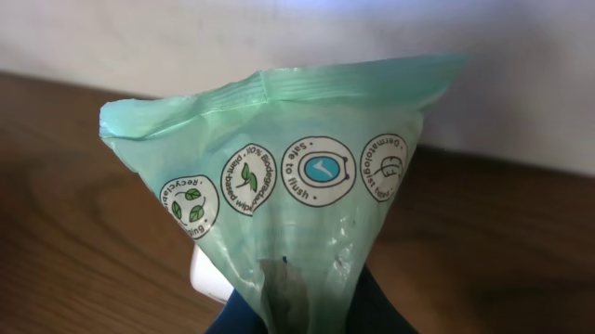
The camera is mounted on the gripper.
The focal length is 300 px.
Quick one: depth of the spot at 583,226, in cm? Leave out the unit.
20.2
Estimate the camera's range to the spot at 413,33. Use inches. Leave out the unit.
5.7
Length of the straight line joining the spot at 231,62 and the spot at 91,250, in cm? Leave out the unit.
19.3
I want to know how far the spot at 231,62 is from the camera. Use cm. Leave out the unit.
20.5
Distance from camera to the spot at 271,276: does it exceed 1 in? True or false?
True.
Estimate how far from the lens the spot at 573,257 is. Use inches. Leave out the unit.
7.7
